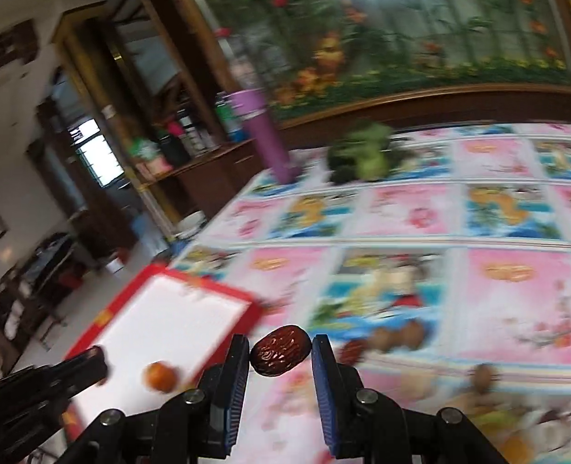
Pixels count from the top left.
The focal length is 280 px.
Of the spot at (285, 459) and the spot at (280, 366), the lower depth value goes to the spot at (280, 366).
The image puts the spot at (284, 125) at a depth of 136.0 cm.
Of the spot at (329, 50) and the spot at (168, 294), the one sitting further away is the spot at (329, 50).
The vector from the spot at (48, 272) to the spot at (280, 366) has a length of 372.3 cm.
